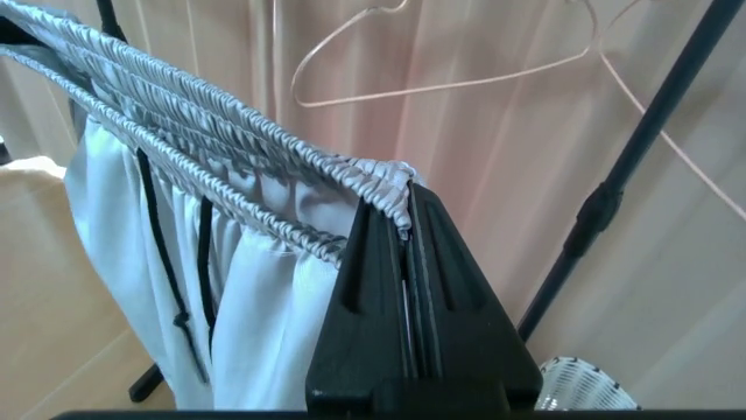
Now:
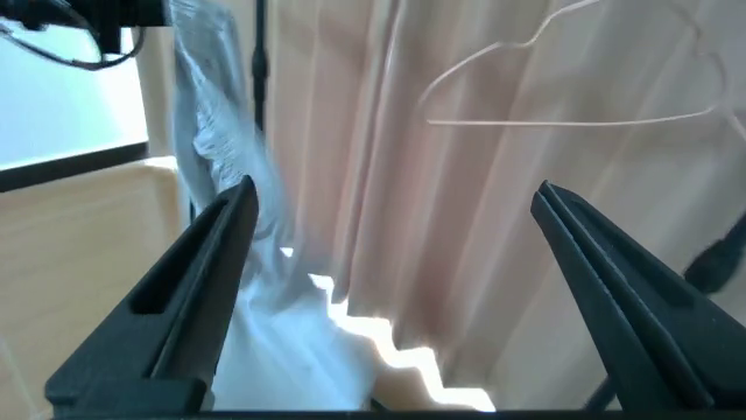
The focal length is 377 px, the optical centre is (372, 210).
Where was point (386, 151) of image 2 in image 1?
[291, 124]
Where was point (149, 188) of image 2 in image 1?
[25, 196]
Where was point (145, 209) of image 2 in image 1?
[27, 225]
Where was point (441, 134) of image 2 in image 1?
[344, 101]
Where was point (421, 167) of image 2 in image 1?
[329, 137]
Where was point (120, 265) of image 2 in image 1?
[10, 295]
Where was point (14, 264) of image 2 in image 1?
out of view
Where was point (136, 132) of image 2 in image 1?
out of view
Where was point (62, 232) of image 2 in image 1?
out of view
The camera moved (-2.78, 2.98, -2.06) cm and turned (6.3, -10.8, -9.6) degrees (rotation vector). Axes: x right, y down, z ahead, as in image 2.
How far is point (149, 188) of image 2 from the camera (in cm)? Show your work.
In image 1: (25, 196)
Lens distortion: too large to triangulate
Estimated depth ≈ 169.7 cm
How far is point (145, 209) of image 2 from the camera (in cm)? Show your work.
In image 1: (27, 225)
Lens distortion: too large to triangulate
Estimated depth ≈ 157.1 cm
